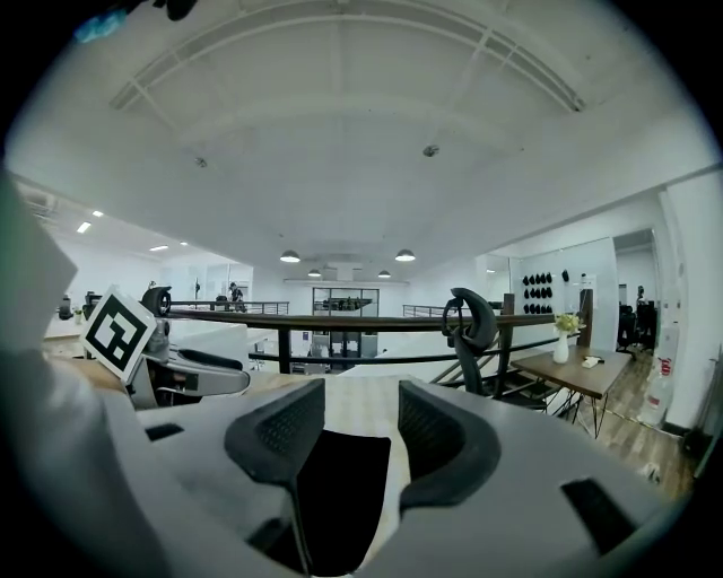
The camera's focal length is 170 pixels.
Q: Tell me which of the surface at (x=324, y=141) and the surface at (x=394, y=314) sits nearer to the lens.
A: The surface at (x=324, y=141) is closer.
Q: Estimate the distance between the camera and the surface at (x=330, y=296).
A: That's 6.81 metres.
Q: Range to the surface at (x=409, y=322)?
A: The depth is 0.87 metres.
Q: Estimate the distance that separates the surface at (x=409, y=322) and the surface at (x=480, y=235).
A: I get 3.19 metres.
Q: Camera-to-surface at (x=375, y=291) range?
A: Depth: 6.90 metres.
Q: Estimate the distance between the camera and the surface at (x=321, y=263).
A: Roughly 6.31 metres from the viewpoint.
